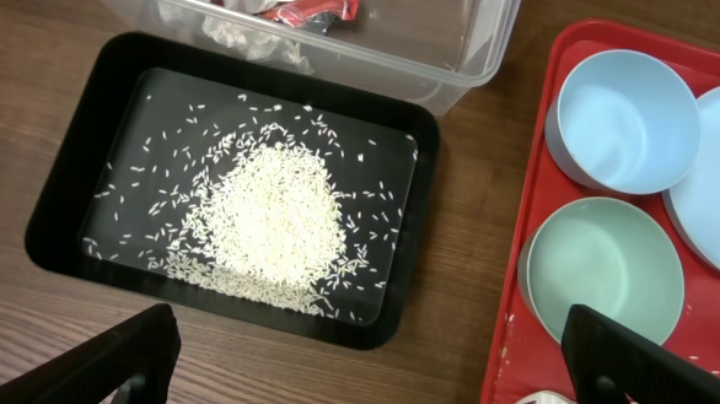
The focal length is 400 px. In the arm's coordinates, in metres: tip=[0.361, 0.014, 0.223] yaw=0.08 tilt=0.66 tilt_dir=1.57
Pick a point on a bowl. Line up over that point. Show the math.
Bowl: at (623, 125)
Where the gripper would land: (354, 282)
Offset right in the image ≈ 0.242 m
Offset up in the image ≈ 0.140 m
Image right, in the arm's axes = (cos(yaw), sin(yaw)) = (cos(0.08), sin(0.08)) = (0.997, 0.080)
Image up, in the arm's axes = (-sin(yaw), cos(yaw)) = (-0.080, 0.997)
Move = offset right × image right + offset up × image up = 0.242 × (0.997, 0.080) + 0.140 × (-0.080, 0.997) = (0.230, 0.159) m
New position = tip + move = (0.361, 0.014) + (0.230, 0.159) = (0.591, 0.173) m
Length of the move = √(0.230² + 0.159²) = 0.280 m
Lined up before moving (within 0.02 m)? 0.280 ≥ 0.02, so no
